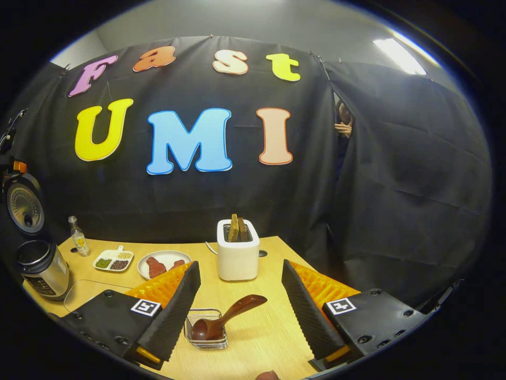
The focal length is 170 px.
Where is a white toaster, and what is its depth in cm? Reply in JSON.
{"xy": [237, 254], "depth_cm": 40.3}
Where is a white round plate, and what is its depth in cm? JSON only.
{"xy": [167, 256], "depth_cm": 56.3}
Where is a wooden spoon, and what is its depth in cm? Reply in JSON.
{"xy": [247, 302], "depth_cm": 19.0}
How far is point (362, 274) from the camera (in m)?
0.549
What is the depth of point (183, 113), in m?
0.649
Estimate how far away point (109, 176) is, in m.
0.607
